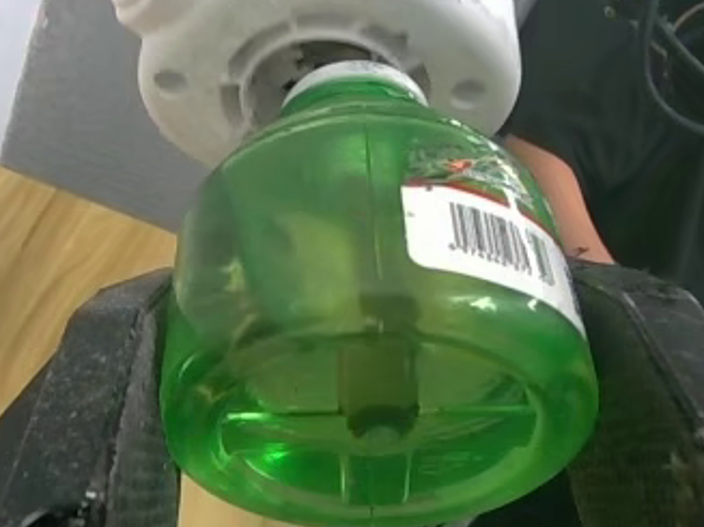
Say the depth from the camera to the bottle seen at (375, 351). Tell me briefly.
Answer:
Looks like 2.9 inches.
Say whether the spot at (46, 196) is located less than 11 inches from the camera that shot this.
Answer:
No.
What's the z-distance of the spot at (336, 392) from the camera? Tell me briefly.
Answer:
Close to 3.1 inches.
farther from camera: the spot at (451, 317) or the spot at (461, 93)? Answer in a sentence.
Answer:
I'd go with the spot at (461, 93).
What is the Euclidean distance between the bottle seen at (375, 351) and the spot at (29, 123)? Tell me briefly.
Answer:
29.3 inches
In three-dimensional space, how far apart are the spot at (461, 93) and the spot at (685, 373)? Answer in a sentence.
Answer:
It's about 2.8 inches.
